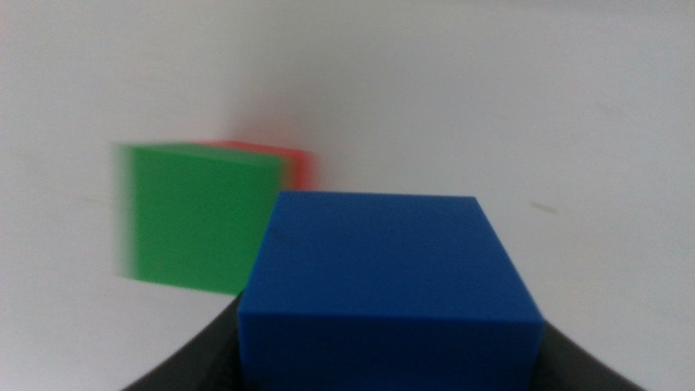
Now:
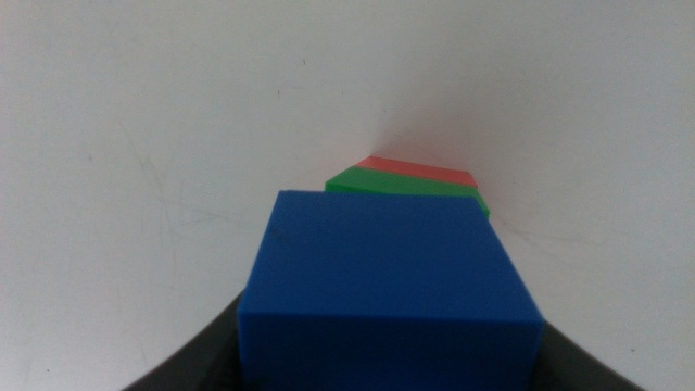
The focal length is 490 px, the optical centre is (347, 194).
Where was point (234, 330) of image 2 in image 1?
on the gripper
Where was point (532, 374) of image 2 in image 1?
on the gripper
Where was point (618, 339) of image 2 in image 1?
hidden
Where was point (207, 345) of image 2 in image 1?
on the gripper
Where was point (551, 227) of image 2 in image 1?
hidden
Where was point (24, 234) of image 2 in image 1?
out of view
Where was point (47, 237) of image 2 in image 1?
out of view
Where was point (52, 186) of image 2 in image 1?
out of view
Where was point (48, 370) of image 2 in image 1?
out of view
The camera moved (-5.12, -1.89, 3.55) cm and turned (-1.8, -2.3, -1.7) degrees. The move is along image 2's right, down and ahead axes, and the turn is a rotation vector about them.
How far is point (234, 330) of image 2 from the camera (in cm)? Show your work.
Match in image 1: it moves with the camera, so can't triangulate
Depth ~ 9.3 cm
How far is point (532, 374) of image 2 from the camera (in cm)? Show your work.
Match in image 1: it moves with the camera, so can't triangulate
Depth ~ 8.8 cm
